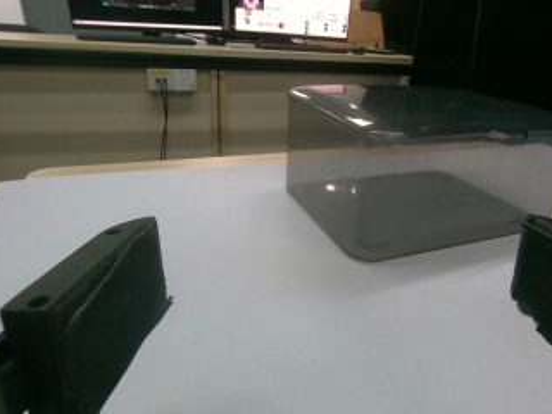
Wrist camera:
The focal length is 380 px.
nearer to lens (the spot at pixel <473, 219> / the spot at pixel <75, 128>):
spot at pixel <473, 219>
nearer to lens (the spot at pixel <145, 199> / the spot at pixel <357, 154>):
spot at pixel <357, 154>
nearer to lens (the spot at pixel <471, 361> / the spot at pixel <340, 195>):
spot at pixel <471, 361>
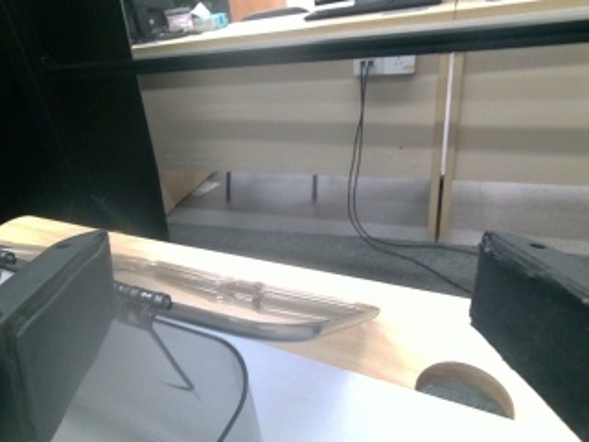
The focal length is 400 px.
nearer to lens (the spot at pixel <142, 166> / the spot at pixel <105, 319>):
spot at pixel <105, 319>
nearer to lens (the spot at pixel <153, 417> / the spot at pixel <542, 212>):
spot at pixel <153, 417>
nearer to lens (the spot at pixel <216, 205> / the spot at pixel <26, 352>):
spot at pixel <26, 352>
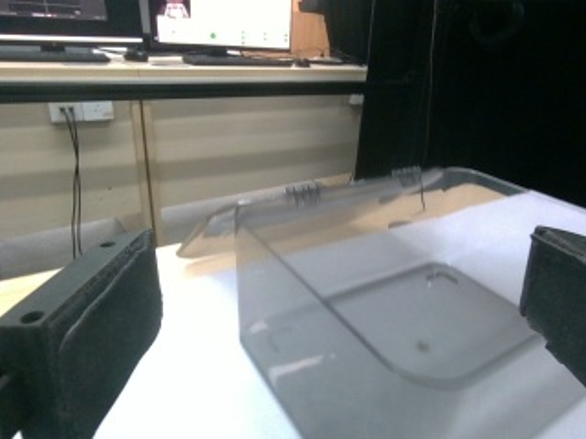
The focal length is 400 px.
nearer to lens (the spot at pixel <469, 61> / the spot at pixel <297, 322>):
spot at pixel <297, 322>
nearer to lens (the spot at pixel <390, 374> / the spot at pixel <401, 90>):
spot at pixel <390, 374>
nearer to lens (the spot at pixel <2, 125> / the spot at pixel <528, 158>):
spot at pixel <2, 125>
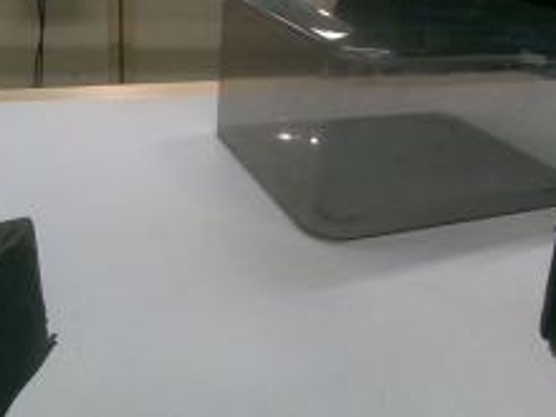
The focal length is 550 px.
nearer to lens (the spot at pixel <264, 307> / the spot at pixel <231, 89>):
spot at pixel <264, 307>
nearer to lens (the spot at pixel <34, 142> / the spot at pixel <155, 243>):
spot at pixel <155, 243>
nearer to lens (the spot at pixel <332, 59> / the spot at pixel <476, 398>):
spot at pixel <476, 398>
